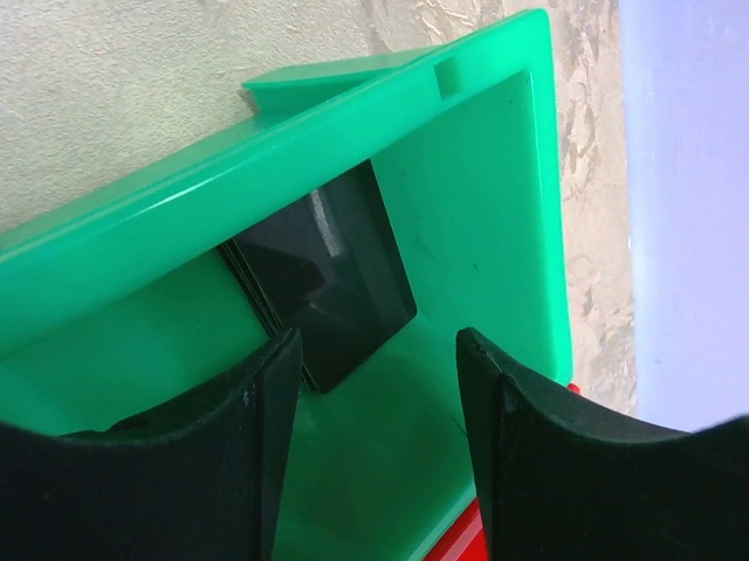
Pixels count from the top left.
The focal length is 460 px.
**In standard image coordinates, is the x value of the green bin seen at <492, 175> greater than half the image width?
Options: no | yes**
yes

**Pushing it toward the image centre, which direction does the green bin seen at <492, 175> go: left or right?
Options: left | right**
left

